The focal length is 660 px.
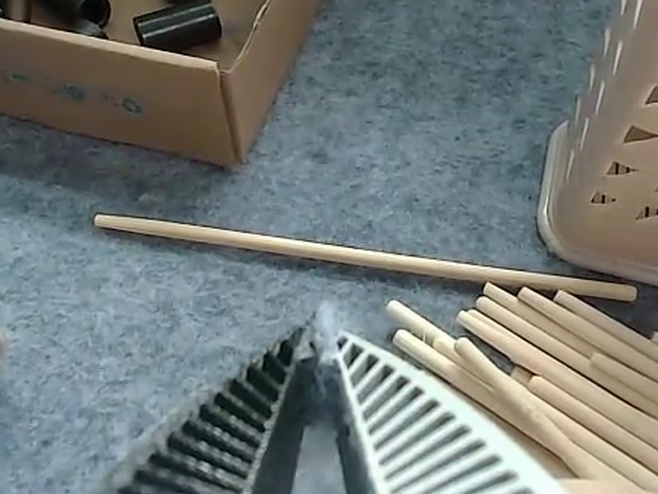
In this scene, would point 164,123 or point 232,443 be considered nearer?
point 232,443

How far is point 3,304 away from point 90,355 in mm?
38

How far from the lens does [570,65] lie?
0.294 m

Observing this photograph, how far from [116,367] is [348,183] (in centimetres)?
10.7

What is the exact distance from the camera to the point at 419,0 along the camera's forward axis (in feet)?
1.051

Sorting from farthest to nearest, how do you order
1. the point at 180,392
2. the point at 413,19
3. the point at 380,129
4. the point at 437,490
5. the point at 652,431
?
the point at 413,19 > the point at 380,129 > the point at 180,392 > the point at 652,431 > the point at 437,490

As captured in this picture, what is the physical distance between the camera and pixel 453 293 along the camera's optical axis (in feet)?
0.759

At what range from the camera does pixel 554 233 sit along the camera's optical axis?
238 mm

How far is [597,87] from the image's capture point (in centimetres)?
20.6

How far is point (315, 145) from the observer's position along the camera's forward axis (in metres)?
0.270

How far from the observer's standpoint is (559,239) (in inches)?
9.29

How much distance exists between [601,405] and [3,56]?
237 millimetres

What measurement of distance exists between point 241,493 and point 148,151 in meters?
0.206

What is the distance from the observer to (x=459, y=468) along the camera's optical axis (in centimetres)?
8.9

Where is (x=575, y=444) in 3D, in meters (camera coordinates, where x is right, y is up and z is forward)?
(0.071, -0.057, 0.191)

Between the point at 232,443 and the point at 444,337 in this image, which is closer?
the point at 232,443

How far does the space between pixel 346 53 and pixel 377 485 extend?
244mm

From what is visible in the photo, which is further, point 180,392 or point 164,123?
point 164,123

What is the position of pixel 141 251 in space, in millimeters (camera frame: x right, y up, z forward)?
(-68, -2, 244)

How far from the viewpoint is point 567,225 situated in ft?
0.752

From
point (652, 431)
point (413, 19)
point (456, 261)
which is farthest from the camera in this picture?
point (413, 19)

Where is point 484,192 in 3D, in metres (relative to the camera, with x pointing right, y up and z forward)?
(0.061, 0.021, 0.256)

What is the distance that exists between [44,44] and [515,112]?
0.603 feet
